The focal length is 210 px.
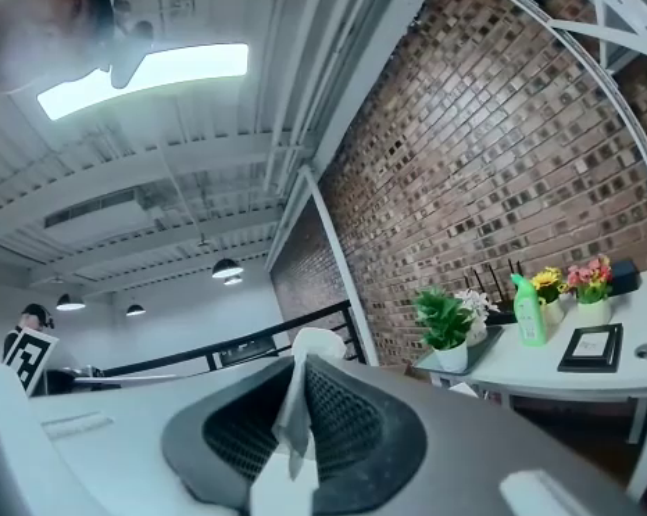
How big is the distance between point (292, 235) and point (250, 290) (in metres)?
2.25

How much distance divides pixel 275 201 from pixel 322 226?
1.35m

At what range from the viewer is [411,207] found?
4.187 ft

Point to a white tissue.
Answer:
(290, 416)

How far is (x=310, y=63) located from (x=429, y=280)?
1887 millimetres

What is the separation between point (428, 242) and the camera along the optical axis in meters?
1.23

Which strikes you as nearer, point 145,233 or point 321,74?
point 321,74

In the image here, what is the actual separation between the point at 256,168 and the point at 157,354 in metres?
4.84

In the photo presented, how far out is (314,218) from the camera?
2.58 metres

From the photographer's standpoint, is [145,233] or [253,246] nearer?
[145,233]

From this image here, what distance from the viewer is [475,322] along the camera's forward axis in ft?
2.02

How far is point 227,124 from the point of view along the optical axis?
5.401 feet

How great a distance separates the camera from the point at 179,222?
2.78 m

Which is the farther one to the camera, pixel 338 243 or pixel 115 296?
pixel 115 296

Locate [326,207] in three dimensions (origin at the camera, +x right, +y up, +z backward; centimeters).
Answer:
(4.2, 55.6, -224.4)

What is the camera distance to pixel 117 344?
3.52 meters

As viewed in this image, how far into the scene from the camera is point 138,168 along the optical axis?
1393mm

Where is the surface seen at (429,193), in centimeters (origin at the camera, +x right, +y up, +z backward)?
(62.3, 36.9, -112.7)
